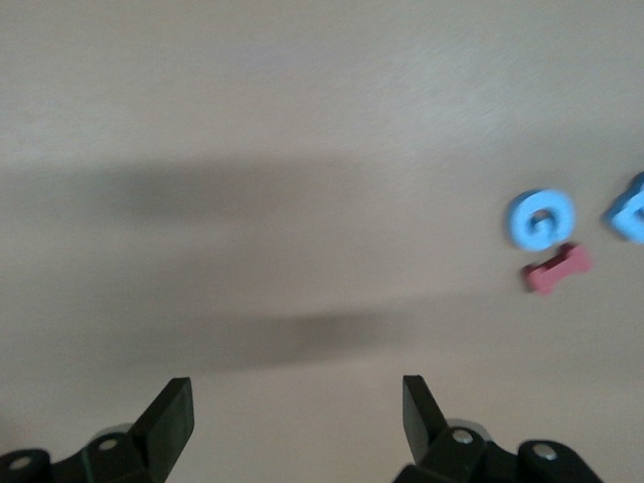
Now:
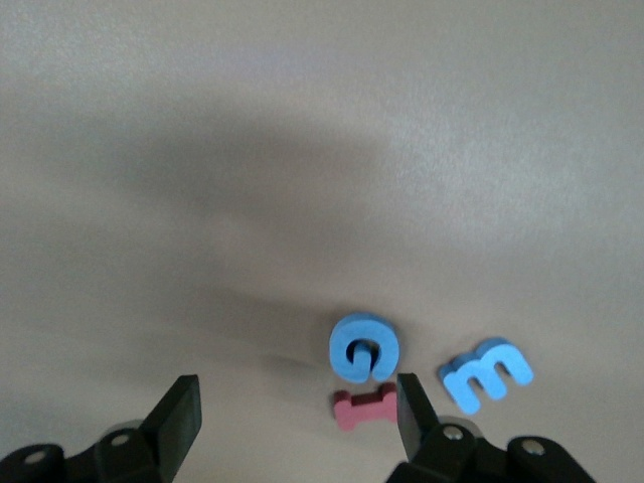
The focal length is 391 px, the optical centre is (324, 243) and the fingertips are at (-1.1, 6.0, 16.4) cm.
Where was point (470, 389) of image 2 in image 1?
[638, 220]
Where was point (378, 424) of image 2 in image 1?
[573, 277]
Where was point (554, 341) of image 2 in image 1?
out of view
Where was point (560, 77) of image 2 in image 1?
out of view
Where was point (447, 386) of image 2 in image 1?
[617, 225]
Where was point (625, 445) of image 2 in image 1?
out of view
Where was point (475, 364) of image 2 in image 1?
[638, 197]
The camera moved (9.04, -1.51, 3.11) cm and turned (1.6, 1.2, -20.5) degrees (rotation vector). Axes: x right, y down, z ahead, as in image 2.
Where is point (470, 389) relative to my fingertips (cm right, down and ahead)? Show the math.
Same point in image 1: (638, 220)
Lens distortion: small
Without the rotation = (638, 220) rotated by (-1.6, -1.2, 20.5) degrees = (612, 339)
Disparity in x = 612 - 470 = 142 px
Pixels from centre = 612 - 324 = 288 px
Depth = (focal length * move right - pixels from centre * move ahead) / disparity = (391 * 9.04 - 288 * 3.11) / 142 = (3534.64 - 895.68) / 142 = 2638.96 / 142 = 18.6 cm
Right of the camera = (x - centre x) * depth / focal length = (470 - 324) * 18.6 / 391 = 6.9 cm
Down from the camera = (y - centre y) * depth / focal length = (389 - 243) * 18.6 / 391 = 6.9 cm
From the fingertips = (right, down, depth) - fingertips = (6.9, 6.9, 18.6) - (-1.1, 6.0, 16.4) = (8.0, 0.9, 2.2) cm
Would the fingertips close on that exact spot? no
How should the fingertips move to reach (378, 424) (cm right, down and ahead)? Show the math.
Same point in image 1: (573, 277)
Lens distortion: small
Without the rotation = (573, 277) rotated by (-1.6, -1.2, 20.5) degrees = (534, 370)
Disparity in x = 534 - 378 = 156 px
Pixels from centre = 534 - 324 = 210 px
Depth = (focal length * move right - pixels from centre * move ahead) / disparity = (391 * 9.04 - 210 * 3.11) / 156 = (3534.64 - 653.1) / 156 = 2881.54 / 156 = 18.5 cm
Right of the camera = (x - centre x) * depth / focal length = (378 - 324) * 18.5 / 391 = 2.6 cm
Down from the camera = (y - centre y) * depth / focal length = (424 - 243) * 18.5 / 391 = 8.6 cm
From the fingertips = (right, down, depth) - fingertips = (2.6, 8.6, 18.5) - (-1.1, 6.0, 16.4) = (3.7, 2.6, 2.1) cm
Would the fingertips close on that exact spot? no
